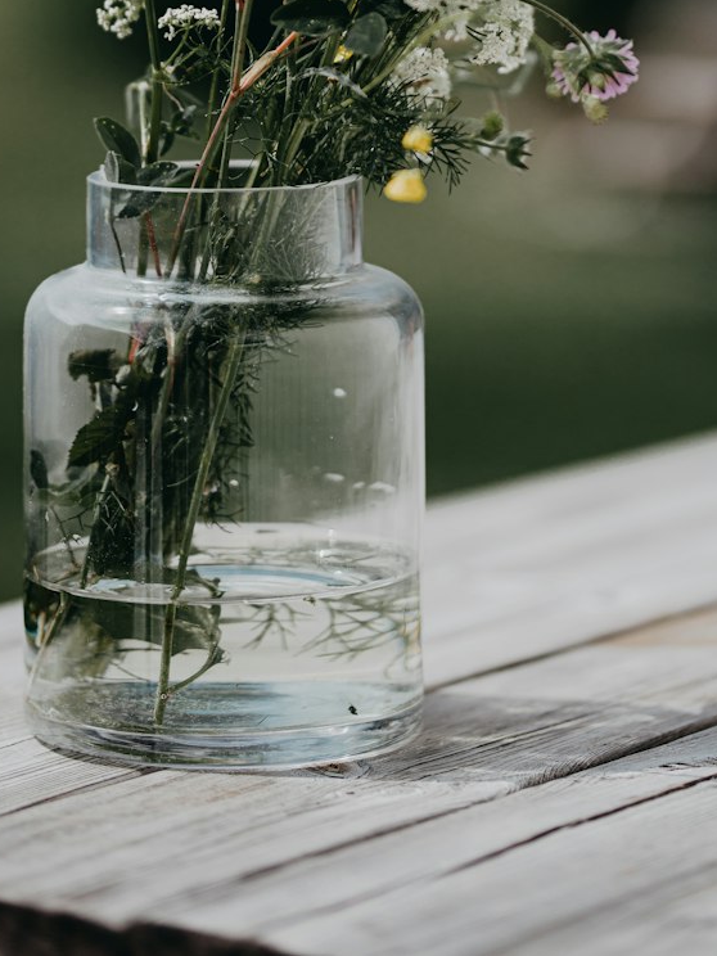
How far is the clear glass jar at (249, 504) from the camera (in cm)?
127.7
